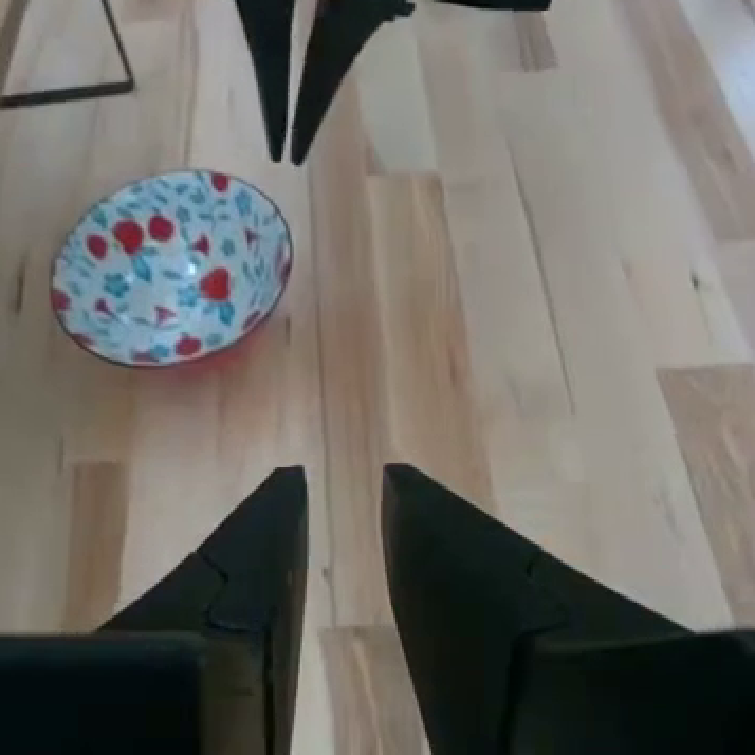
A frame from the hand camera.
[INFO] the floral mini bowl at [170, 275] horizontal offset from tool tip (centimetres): 7.6 to the left
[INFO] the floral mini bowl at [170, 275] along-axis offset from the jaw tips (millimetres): 285
